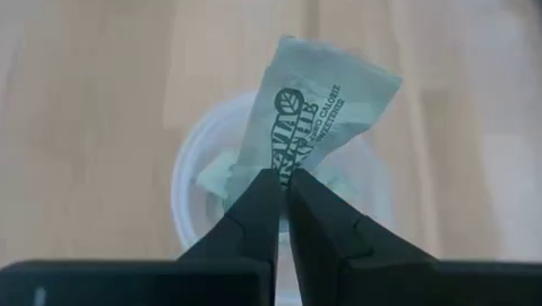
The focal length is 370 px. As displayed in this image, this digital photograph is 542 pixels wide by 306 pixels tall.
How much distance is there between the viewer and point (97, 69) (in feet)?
0.740

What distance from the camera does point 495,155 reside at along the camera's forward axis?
0.997 feet

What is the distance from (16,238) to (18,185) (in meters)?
0.029

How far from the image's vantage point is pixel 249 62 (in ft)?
0.862

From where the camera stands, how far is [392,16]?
32.3 centimetres

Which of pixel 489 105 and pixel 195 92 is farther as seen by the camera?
pixel 489 105

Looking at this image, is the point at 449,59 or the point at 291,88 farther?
the point at 449,59

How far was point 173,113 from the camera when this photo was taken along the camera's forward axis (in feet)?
0.762

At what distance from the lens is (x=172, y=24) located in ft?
0.830

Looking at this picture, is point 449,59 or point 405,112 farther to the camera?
point 449,59

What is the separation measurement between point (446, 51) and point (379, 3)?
72 mm

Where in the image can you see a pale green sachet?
[326, 100]

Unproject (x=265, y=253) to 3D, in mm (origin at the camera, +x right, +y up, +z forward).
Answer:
(-1, -17, 63)

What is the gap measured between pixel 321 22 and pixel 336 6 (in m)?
0.024

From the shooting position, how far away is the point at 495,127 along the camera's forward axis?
315 millimetres

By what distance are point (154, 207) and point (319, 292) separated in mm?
157

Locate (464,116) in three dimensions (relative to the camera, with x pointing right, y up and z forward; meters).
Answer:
(0.156, 0.030, 0.309)

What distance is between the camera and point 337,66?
9.9 cm
